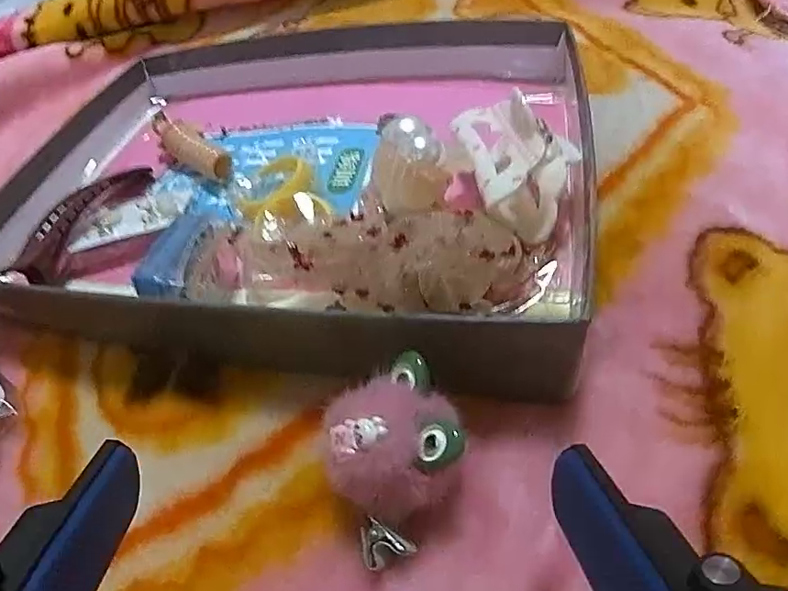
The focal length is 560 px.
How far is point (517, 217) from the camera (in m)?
0.20
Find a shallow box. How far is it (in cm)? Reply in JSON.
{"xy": [433, 71], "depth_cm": 32.6}
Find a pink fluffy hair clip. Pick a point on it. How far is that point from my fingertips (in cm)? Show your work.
Where the fingertips would meet: pixel (351, 457), depth ≈ 12.9 cm
Pink fluffy hair clip: pixel (393, 435), depth ≈ 14.2 cm
Ahead = object depth - fingertip depth = 14.2 - 12.9 = 1.3 cm
Right of the fingertips ≈ 1.1 cm
Down from the fingertips ≈ -0.2 cm
Total distance = √(ahead² + right² + down²) = √(1.3² + 1.1² + (-0.2)²) = 1.7 cm
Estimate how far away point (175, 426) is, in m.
0.20
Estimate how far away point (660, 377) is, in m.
0.17
